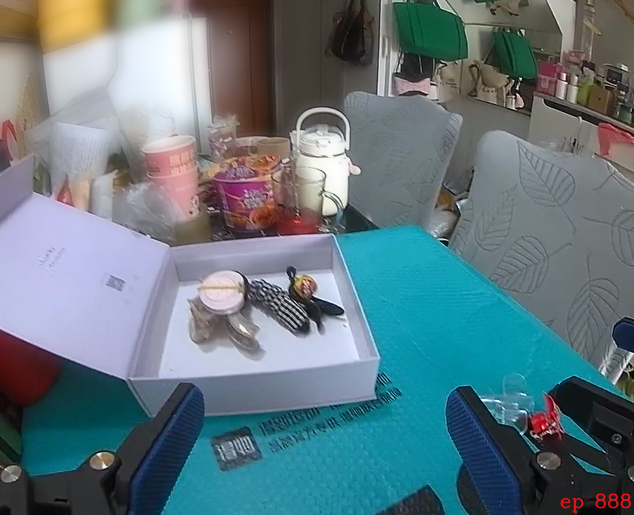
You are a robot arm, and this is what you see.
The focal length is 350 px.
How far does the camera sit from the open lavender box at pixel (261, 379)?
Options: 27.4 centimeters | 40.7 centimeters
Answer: 27.4 centimeters
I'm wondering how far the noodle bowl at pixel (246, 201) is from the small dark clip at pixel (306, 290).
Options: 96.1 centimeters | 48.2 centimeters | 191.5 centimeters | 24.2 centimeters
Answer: 24.2 centimeters
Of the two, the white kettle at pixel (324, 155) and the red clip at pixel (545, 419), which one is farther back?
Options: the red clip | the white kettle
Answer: the white kettle
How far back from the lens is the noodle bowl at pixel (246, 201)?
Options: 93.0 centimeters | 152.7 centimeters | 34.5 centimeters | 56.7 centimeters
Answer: 56.7 centimeters
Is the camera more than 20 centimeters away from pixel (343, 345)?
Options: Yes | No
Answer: Yes
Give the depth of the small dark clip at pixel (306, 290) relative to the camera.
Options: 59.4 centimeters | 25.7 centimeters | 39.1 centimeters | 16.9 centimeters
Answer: 39.1 centimeters
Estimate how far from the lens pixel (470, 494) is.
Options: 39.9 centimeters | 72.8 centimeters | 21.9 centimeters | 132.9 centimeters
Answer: 21.9 centimeters
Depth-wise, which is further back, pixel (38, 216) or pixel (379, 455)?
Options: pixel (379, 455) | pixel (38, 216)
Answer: pixel (38, 216)
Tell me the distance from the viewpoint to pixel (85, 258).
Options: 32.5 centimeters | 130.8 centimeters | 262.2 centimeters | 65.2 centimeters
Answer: 32.5 centimeters
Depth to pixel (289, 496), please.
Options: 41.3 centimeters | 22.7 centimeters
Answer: 22.7 centimeters
